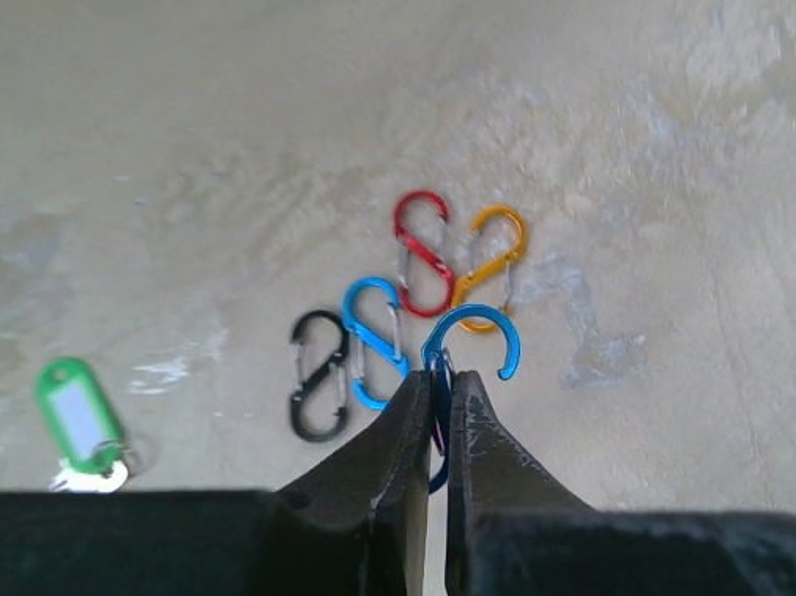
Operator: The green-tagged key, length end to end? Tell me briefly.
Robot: The overall length of the green-tagged key works out to 49 mm.
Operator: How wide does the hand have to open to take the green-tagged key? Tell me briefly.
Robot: The width across the green-tagged key works out to 25 mm.
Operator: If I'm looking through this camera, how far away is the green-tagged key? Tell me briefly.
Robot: In camera coordinates, the green-tagged key has a depth of 240 mm.
